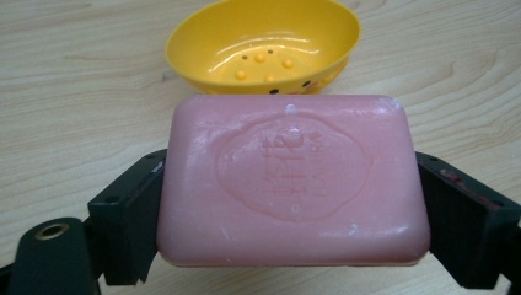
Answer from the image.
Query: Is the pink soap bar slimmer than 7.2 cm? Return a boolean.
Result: true
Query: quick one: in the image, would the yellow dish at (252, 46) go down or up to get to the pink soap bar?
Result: down
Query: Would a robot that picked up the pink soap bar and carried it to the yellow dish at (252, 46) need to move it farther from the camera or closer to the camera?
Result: farther
